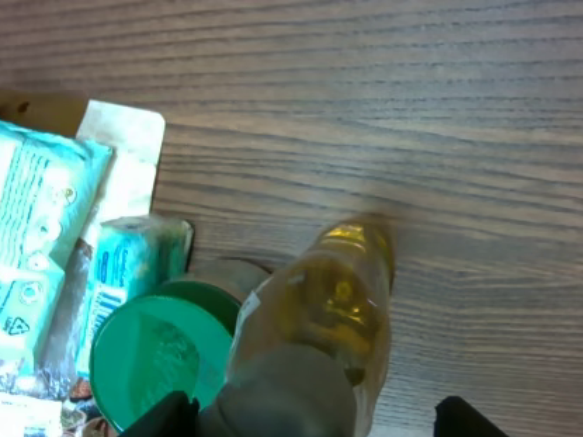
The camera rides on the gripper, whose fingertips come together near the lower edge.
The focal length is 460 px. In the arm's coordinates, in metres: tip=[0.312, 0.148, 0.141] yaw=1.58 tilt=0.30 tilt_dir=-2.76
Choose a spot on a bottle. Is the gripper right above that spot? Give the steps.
Bottle: pixel (284, 423)
Spot straight below the gripper: (325, 418)
Offset right in the image ≈ -0.006 m
Offset up in the image ≈ 0.006 m
Image right, in the arm's axes = (cos(yaw), sin(yaw)) = (cos(1.58), sin(1.58)) = (-0.009, 1.000)
Image up, in the arm's axes = (-sin(yaw), cos(yaw)) = (-1.000, -0.009)
Move = offset right · image right + offset up · image up = -0.006 · (-0.009, 1.000) + 0.006 · (-1.000, -0.009) = (-0.006, -0.006) m
Goal = tip + move = (0.312, 0.148) + (-0.006, -0.006) = (0.306, 0.142) m
Length of the move = √((-0.006)² + (-0.006)²) = 0.008 m
Lined up (within 0.02 m)? 0.008 < 0.02, so yes
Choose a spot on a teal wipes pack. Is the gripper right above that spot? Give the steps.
Teal wipes pack: pixel (3, 194)
Spot straight below the gripper: (325, 418)
Offset right in the image ≈ -0.175 m
Offset up in the image ≈ 0.043 m
Image right, in the arm's axes = (cos(yaw), sin(yaw)) = (cos(1.58), sin(1.58)) = (-0.009, 1.000)
Image up, in the arm's axes = (-sin(yaw), cos(yaw)) = (-1.000, -0.009)
Move = offset right · image right + offset up · image up = -0.175 · (-0.009, 1.000) + 0.043 · (-1.000, -0.009) = (-0.041, -0.175) m
Goal = tip + move = (0.312, 0.148) + (-0.041, -0.175) = (0.271, -0.027) m
Length of the move = √((-0.041)² + (-0.175)²) = 0.180 m
Lined up (within 0.02 m)? 0.180 ≥ 0.02, so no
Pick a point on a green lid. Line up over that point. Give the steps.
Green lid: pixel (159, 353)
Spot straight below the gripper: (325, 418)
Offset right in the image ≈ -0.072 m
Offset up in the image ≈ -0.016 m, after correcting for the viewing angle (in raw pixels, the point is above the landing spot)
Image right, in the arm's axes = (cos(yaw), sin(yaw)) = (cos(1.58), sin(1.58)) = (-0.009, 1.000)
Image up, in the arm's axes = (-sin(yaw), cos(yaw)) = (-1.000, -0.009)
Move = offset right · image right + offset up · image up = -0.072 · (-0.009, 1.000) + (-0.016) · (-1.000, -0.009) = (0.017, -0.072) m
Goal = tip + move = (0.312, 0.148) + (0.017, -0.072) = (0.329, 0.076) m
Length of the move = √(0.017² + (-0.072)²) = 0.074 m
Lined up before the move (within 0.02 m)? 0.074 ≥ 0.02, so no
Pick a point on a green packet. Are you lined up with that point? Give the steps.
Green packet: pixel (141, 255)
Spot straight below the gripper: (325, 418)
Offset right in the image ≈ -0.097 m
Offset up in the image ≈ 0.016 m
Image right, in the arm's axes = (cos(yaw), sin(yaw)) = (cos(1.58), sin(1.58)) = (-0.009, 1.000)
Image up, in the arm's axes = (-sin(yaw), cos(yaw)) = (-1.000, -0.009)
Move = offset right · image right + offset up · image up = -0.097 · (-0.009, 1.000) + 0.016 · (-1.000, -0.009) = (-0.015, -0.097) m
Goal = tip + move = (0.312, 0.148) + (-0.015, -0.097) = (0.297, 0.051) m
Length of the move = √((-0.015)² + (-0.097)²) = 0.098 m
Lined up (within 0.02 m)? 0.098 ≥ 0.02, so no
